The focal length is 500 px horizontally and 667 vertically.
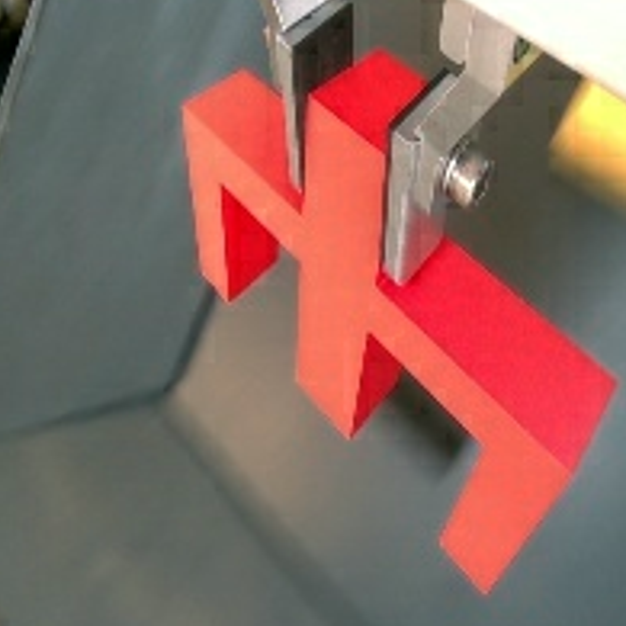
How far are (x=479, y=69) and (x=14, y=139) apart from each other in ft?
1.48

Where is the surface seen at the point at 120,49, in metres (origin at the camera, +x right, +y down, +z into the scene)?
(-0.166, -0.171, 0.438)

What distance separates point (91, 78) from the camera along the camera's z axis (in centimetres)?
43.9

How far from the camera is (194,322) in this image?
0.52m

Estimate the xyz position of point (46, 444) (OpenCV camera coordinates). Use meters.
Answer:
(-0.266, 0.099, 0.510)

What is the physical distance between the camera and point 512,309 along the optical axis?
14.5 cm

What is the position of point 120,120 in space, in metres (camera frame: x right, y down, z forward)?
(-0.172, -0.129, 0.453)

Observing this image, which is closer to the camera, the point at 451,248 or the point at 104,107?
the point at 451,248

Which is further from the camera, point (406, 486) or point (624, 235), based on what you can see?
point (406, 486)

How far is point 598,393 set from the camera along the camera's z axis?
132 mm

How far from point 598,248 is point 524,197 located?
0.202ft

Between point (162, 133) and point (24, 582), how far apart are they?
12.71 inches

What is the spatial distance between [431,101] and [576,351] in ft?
0.23

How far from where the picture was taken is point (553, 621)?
374 mm

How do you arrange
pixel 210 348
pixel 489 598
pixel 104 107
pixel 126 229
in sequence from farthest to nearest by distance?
pixel 210 348 > pixel 126 229 > pixel 104 107 > pixel 489 598

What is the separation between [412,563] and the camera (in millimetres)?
423

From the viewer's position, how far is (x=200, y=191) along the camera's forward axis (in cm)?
19.8

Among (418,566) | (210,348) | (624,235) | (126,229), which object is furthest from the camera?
(210,348)

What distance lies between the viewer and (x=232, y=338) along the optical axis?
0.51 metres

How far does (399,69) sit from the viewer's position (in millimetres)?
145

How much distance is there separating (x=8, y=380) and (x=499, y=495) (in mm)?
505

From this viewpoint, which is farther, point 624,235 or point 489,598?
point 489,598

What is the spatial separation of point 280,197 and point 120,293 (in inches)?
14.86
